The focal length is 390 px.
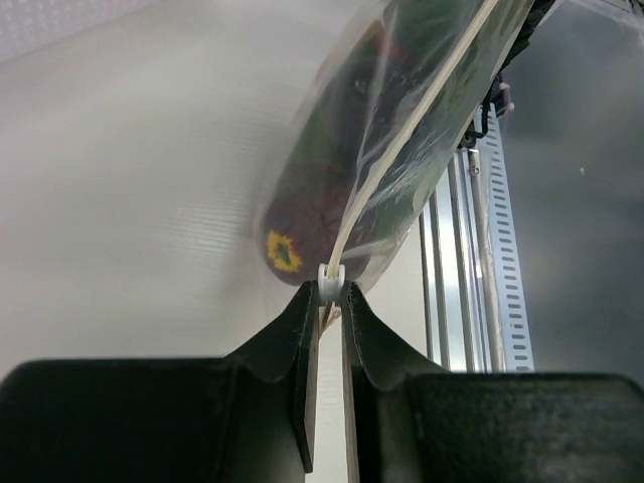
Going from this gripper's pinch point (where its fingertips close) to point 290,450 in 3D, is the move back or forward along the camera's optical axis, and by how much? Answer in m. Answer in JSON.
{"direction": "back", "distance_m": 0.082}

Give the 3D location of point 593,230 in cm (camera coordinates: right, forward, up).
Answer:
(35.8, 52.4, 1.5)

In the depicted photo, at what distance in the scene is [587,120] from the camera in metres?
0.595

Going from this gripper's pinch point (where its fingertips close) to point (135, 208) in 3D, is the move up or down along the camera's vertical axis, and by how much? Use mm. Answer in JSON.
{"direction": "up", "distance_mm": 47}

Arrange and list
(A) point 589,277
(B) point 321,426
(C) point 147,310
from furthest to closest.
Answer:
(A) point 589,277 → (B) point 321,426 → (C) point 147,310

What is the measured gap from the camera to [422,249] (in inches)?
16.49

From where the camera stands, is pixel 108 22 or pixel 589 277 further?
pixel 589 277

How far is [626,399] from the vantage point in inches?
1.26

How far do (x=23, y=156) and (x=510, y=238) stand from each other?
488 millimetres

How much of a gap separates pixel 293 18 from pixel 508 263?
37.4cm

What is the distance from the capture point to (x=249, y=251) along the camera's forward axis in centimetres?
34.8

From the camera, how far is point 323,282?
0.140 metres

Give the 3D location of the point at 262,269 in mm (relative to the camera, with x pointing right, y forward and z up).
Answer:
(-57, 348, -24)

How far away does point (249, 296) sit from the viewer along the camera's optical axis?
0.337 metres

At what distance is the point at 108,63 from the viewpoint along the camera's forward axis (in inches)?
13.79

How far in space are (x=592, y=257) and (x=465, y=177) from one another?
0.209 meters

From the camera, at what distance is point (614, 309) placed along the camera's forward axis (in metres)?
0.494

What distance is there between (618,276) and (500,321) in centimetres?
22.1

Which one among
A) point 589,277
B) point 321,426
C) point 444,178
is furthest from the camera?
point 589,277

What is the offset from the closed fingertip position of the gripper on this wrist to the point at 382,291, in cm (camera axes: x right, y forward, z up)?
(5.4, 23.7, -2.9)

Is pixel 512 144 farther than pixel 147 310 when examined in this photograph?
Yes

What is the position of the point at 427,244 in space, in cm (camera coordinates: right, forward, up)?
(10.7, 42.2, -0.2)

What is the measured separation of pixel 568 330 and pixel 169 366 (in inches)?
20.64

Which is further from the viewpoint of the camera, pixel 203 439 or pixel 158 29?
pixel 158 29

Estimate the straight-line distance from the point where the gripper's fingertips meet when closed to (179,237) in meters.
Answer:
0.221

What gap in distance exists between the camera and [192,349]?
0.309 m

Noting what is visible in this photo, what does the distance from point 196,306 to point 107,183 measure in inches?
4.94
